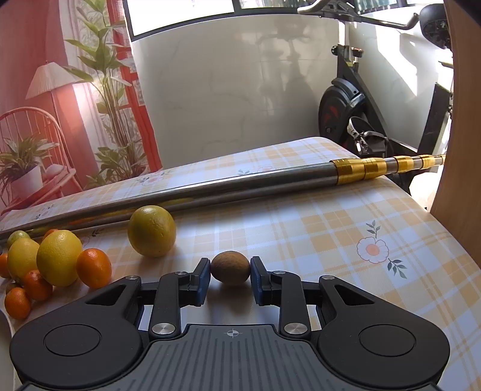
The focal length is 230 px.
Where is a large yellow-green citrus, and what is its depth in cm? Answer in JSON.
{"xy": [152, 231], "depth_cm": 18.2}
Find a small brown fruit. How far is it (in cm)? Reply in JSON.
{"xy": [230, 268], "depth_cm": 13.4}
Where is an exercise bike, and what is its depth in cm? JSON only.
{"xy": [355, 120], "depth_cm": 55.9}
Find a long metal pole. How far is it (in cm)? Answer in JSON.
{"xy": [210, 188], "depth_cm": 24.4}
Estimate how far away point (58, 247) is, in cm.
16.6
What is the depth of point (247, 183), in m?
0.24
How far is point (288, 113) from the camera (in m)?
1.24
